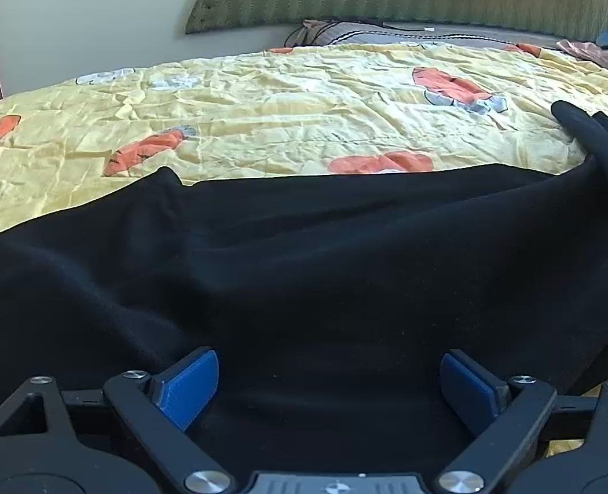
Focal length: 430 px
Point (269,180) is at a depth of 26 cm.
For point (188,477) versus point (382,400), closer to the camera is point (188,477).
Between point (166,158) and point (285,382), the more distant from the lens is point (166,158).
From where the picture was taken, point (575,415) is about 8 cm away.
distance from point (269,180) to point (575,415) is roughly 22 cm
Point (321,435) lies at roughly 13 cm from the camera.
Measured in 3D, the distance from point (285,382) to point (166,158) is 23 cm.
